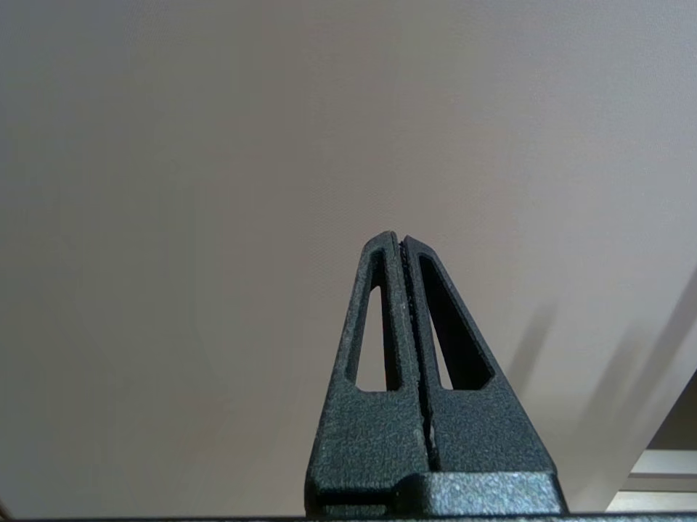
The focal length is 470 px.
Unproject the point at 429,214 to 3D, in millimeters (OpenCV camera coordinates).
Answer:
(75, -42, 436)

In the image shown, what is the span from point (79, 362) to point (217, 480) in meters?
0.262

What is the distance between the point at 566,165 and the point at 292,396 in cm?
39.0

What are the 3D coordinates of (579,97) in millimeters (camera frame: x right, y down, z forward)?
(186, -132, 379)

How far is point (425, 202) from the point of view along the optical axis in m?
0.428

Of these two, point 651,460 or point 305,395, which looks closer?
point 305,395

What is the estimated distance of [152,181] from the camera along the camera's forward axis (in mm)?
415

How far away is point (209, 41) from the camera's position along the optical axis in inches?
13.96

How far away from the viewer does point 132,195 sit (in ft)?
1.384

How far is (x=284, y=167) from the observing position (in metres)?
0.410

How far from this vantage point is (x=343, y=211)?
1.420 ft

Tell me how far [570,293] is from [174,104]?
41.6 cm

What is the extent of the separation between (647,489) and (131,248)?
0.960 m

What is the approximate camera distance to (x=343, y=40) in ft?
1.166

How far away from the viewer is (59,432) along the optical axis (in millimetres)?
599

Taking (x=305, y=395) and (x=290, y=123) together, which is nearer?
(x=290, y=123)

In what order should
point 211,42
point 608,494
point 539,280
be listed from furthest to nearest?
1. point 608,494
2. point 539,280
3. point 211,42

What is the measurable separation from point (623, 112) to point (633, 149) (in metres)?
0.037

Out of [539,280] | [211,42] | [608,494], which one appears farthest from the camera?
[608,494]

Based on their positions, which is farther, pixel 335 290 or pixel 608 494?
pixel 608 494

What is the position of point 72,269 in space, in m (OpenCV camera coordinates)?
(-0.268, 0.008, 0.463)

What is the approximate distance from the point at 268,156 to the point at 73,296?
25.7cm

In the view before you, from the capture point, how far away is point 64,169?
1.337 ft
